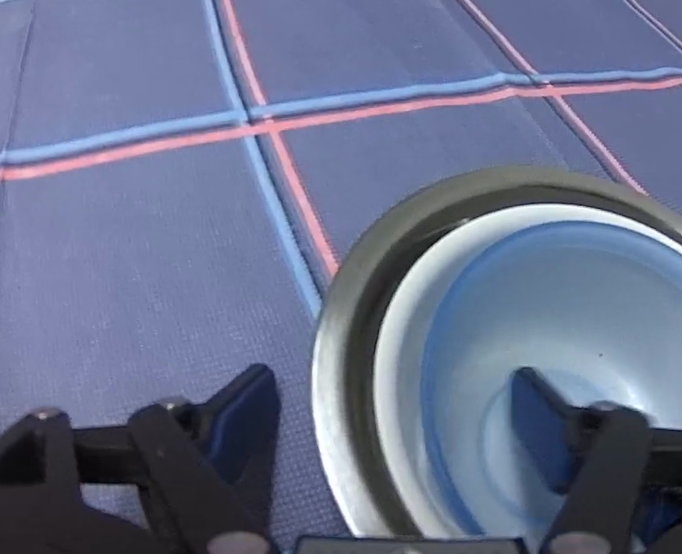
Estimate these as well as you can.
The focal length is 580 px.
- Give the depth of the spot at pixel column 67, row 19 relative to the camera. Roughly is fine. Write numbers in words.
- two hundred seventy-three millimetres
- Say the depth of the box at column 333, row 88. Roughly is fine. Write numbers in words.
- box not found
- Point to a white bowl.
- column 403, row 335
- Do you have the blue bowl in sight? Yes or no?
- yes
- How far away from the viewer does the spot at pixel column 329, row 89 sit? Roughly is fine. Write numbers in words.
- two hundred fifty-five millimetres
